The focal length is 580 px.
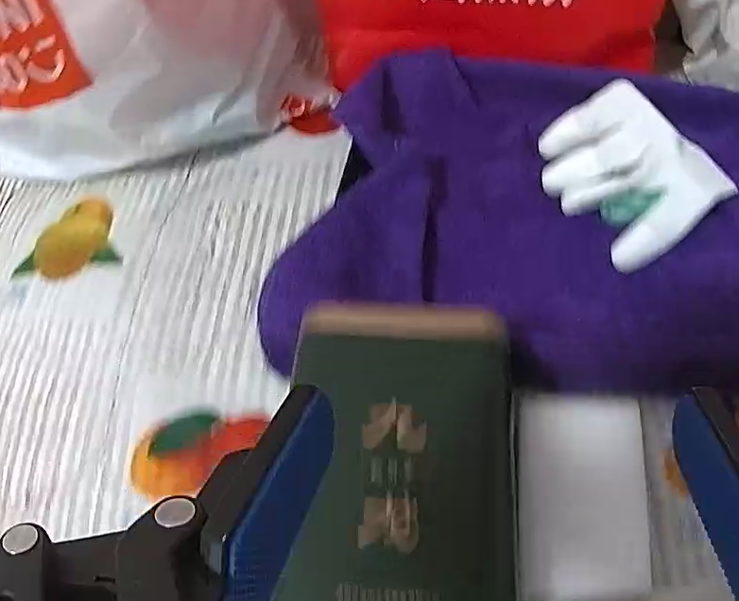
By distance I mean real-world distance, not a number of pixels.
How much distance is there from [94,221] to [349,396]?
24.0 cm

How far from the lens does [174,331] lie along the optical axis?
293mm

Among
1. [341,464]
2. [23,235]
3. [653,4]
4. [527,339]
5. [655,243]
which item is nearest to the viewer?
[341,464]

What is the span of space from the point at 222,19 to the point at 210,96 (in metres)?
0.047

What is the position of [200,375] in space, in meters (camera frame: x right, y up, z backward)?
(-0.084, -0.037, -0.278)

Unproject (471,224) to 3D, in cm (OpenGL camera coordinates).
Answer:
(5.4, 4.1, -30.7)

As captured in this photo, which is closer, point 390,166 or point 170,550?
point 170,550

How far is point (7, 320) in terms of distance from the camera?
30.7 cm

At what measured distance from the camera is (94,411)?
0.272 metres

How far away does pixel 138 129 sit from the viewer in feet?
1.044

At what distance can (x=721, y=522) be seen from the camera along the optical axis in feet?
0.258

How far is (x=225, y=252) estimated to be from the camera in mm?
321

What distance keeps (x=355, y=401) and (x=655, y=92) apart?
28.6 centimetres

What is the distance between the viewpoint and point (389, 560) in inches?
6.46

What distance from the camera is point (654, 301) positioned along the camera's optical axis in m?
0.269

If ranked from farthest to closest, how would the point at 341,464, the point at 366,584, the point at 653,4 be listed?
the point at 653,4 > the point at 341,464 > the point at 366,584

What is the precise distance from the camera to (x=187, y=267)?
0.317 meters

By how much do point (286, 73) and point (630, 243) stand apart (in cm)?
24.8

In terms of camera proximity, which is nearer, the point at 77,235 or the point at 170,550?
the point at 170,550

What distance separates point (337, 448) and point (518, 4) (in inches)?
11.03

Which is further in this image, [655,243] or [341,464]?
[655,243]

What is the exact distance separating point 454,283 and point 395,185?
0.201ft

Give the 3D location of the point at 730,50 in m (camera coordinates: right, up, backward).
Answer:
(0.247, 0.175, -0.321)
